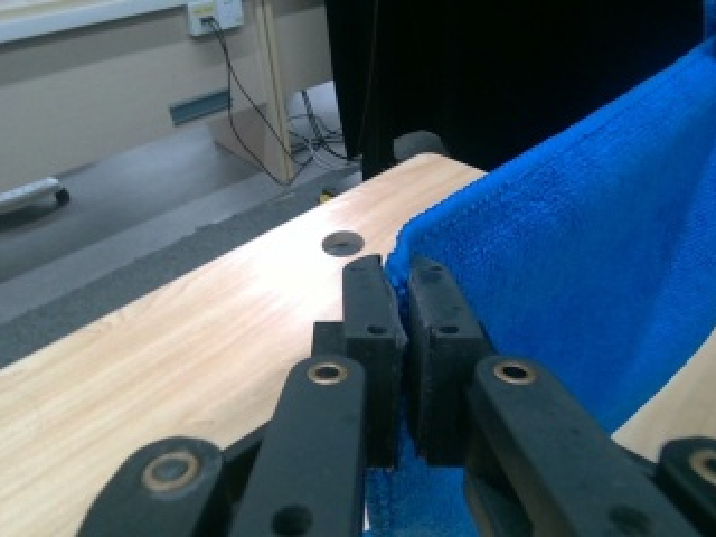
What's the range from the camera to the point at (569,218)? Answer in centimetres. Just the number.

15.4

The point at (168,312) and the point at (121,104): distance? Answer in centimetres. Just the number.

111.3

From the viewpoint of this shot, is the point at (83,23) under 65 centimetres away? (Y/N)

N.

